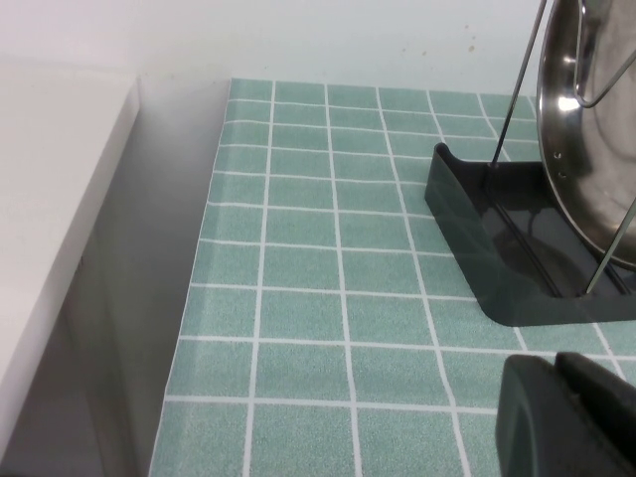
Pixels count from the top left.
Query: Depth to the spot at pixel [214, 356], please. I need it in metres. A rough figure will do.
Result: 0.32 m
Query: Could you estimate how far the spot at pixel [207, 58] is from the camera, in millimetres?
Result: 583 mm
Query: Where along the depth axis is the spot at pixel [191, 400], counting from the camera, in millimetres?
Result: 294 mm
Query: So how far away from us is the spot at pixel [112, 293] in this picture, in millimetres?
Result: 766 mm
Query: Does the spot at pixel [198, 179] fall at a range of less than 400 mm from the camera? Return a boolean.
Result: False
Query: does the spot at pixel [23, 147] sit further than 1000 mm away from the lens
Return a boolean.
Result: False
